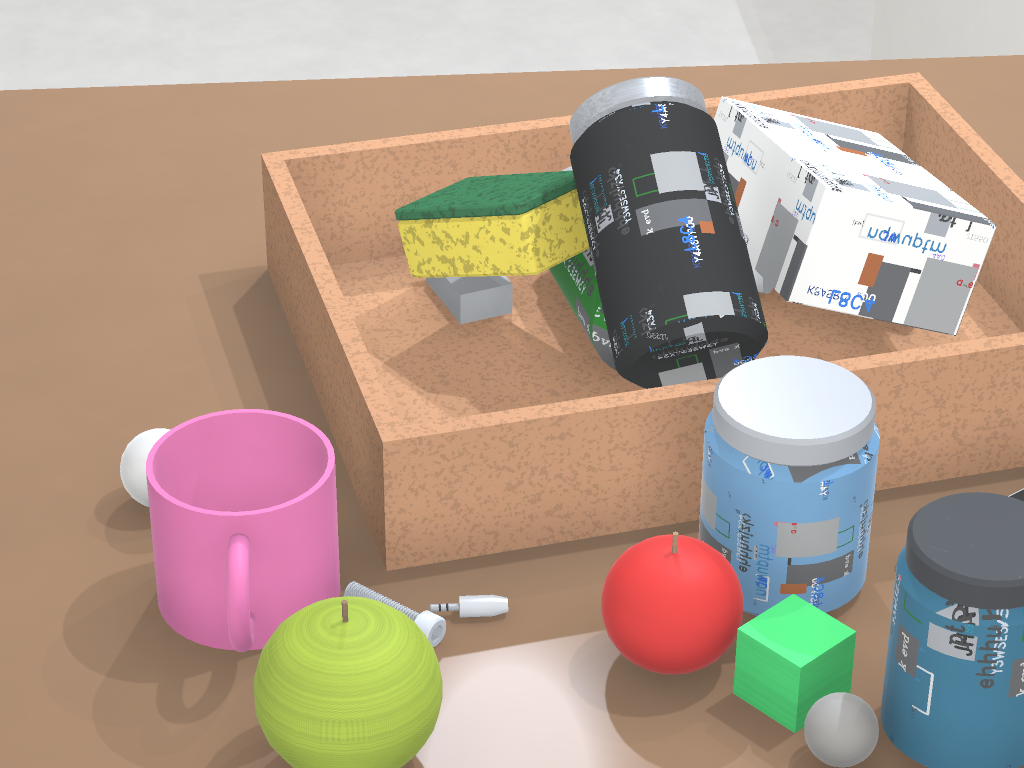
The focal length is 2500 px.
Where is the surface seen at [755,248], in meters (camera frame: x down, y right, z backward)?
(-0.072, 0.129, -1.318)

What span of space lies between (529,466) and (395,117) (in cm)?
47.4

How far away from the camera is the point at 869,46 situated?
3.335 m

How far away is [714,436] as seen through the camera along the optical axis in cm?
114.8

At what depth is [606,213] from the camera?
49.18 inches

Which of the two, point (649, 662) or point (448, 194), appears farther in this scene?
point (448, 194)

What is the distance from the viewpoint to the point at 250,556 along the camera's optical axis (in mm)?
1122

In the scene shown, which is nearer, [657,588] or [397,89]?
[657,588]

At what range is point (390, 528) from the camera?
46.83 inches

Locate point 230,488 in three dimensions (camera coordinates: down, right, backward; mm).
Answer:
(50, -136, -1202)

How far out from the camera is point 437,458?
1.175 meters

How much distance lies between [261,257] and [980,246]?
423mm

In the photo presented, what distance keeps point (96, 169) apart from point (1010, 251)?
56.2 cm

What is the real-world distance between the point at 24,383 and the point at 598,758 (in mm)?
424

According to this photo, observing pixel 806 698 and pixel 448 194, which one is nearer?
pixel 806 698

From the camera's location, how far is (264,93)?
163.7 cm

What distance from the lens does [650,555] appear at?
1.117m
